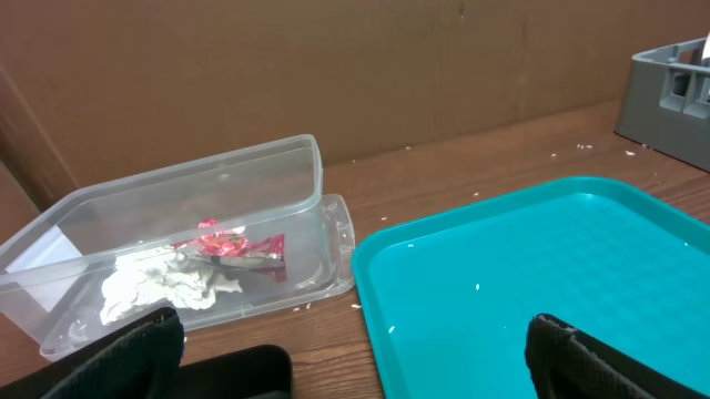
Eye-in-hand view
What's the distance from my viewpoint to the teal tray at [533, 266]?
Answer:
32.2 cm.
